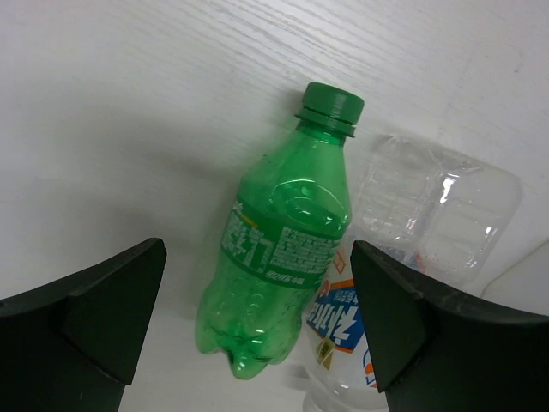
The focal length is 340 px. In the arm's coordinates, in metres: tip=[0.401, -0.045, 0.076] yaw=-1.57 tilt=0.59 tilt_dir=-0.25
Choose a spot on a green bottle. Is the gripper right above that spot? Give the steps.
Green bottle: at (290, 215)
Going straight down, the gripper lands at: (253, 240)
Error right in the image ≈ 0.017 m
Error up in the image ≈ 0.012 m
Image right, in the arm's axes = (cos(yaw), sin(yaw)) = (cos(-1.57), sin(-1.57)) = (0.001, -1.000)
Image up, in the arm's axes = (-sin(yaw), cos(yaw)) = (1.000, 0.001)
Move = error right × image right + error up × image up = 0.017 × (0.001, -1.000) + 0.012 × (1.000, 0.001) = (0.012, -0.017) m
New position = tip + move = (0.401, -0.045) + (0.012, -0.017) = (0.413, -0.062) m
Length of the move = √(0.012² + (-0.017)²) = 0.021 m
Lined up (within 0.02 m)? 0.021 ≥ 0.02, so no
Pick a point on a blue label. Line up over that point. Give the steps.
Blue label: at (334, 318)
Going straight down, the gripper lands at: (253, 240)
Error right in the image ≈ 0.049 m
Error up in the image ≈ -0.060 m
Image right, in the arm's axes = (cos(yaw), sin(yaw)) = (cos(-1.57), sin(-1.57)) = (0.001, -1.000)
Image up, in the arm's axes = (-sin(yaw), cos(yaw)) = (1.000, 0.001)
Move = error right × image right + error up × image up = 0.049 × (0.001, -1.000) + (-0.060) × (1.000, 0.001) = (-0.060, -0.049) m
New position = tip + move = (0.401, -0.045) + (-0.060, -0.049) = (0.341, -0.094) m
Length of the move = √((-0.060)² + (-0.049)²) = 0.077 m
Lined up already (within 0.02 m)? 0.077 ≥ 0.02, so no
